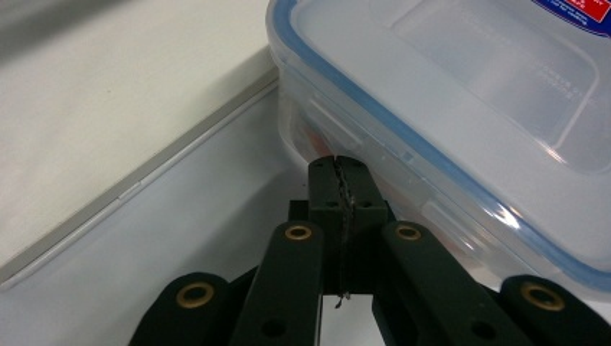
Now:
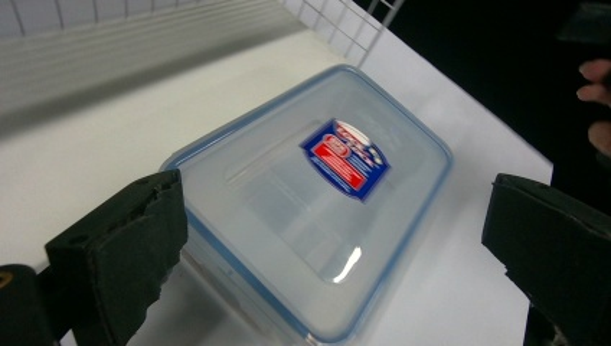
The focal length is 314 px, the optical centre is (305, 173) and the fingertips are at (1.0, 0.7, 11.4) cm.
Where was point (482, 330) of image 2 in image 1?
out of view
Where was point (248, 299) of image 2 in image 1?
[444, 197]
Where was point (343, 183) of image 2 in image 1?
[574, 12]
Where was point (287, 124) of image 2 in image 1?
out of view
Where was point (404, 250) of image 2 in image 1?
out of view
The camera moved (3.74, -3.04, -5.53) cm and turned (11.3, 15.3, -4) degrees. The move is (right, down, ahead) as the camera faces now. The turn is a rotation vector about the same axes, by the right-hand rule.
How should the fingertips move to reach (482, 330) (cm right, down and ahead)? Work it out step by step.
Same point in image 1: out of view, so can't triangulate
Estimated depth ≈ 24.7 cm
Right of the camera ≈ 14.0 cm
Down from the camera ≈ 12.5 cm
Offset = (right, down, depth) − fingertips = (14.0, 12.5, 24.7) − (1.0, 0.7, 11.4) = (13.0, 11.8, 13.3) cm
Would closing now pinch that exact spot? no
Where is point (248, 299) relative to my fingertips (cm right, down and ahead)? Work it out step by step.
Same point in image 1: (444, 197)
Lens distortion: small
With the camera's turn undone = (444, 197) rotated by (-11.3, -15.3, 4) degrees = (351, 264)
Disparity in x = 351 − 248 = 103 px
Pixels from centre = 351 − 305 = 46 px
Depth = (focal length × move right − pixels from centre × move ahead) ÷ disparity = (314 × 3.74 − 46 × (-5.53)) ÷ 103 = (1174.36 − (-254.38)) ÷ 103 = 1428.74 ÷ 103 = 13.9 cm
Right of the camera = (x − centre x) × depth ÷ focal length = (248 − 305) × 13.9 ÷ 314 = -2.5 cm
Down from the camera = (y − centre y) × depth ÷ focal length = (299 − 173) × 13.9 ÷ 314 = 5.6 cm
Offset = (right, down, depth) − fingertips = (-2.5, 5.6, 13.9) − (1.0, 0.7, 11.4) = (-3.5, 4.9, 2.5) cm
Would closing now pinch that exact spot? no
